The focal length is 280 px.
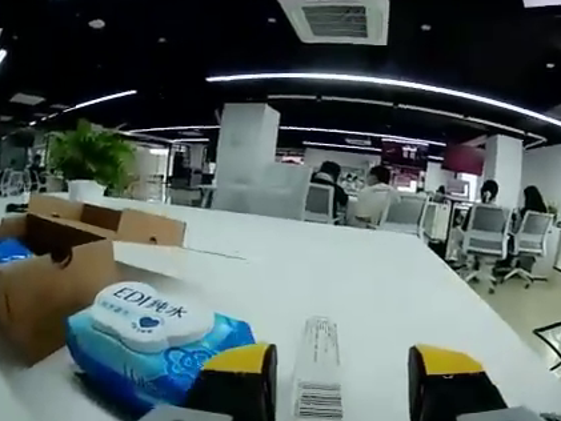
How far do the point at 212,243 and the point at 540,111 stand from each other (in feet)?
16.850

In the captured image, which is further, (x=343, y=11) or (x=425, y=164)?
(x=425, y=164)

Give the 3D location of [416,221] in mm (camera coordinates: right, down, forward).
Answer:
(1277, 103, 2436)

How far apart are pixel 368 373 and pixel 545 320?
268.1cm

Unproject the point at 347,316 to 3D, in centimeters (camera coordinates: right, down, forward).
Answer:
(8.3, 13.8, 33.9)

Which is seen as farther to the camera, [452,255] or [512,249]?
[452,255]

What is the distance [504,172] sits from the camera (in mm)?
4293

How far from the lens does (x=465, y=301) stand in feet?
1.212

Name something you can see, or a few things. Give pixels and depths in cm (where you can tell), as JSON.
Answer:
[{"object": "plant", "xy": [91, 156]}, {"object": "blue wet-wipe pack", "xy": [151, 343], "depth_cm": 15.1}, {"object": "slim white carton", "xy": [316, 409]}]

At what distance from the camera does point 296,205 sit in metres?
1.220

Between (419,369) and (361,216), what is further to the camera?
(361,216)

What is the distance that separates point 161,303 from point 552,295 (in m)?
3.739

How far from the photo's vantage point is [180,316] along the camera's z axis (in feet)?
0.608

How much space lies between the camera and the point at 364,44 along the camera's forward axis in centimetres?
261.1

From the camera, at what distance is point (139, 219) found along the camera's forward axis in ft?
1.064

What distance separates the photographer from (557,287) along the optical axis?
2169 millimetres

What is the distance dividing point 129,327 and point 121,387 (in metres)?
0.044

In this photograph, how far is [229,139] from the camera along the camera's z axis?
18.519 feet
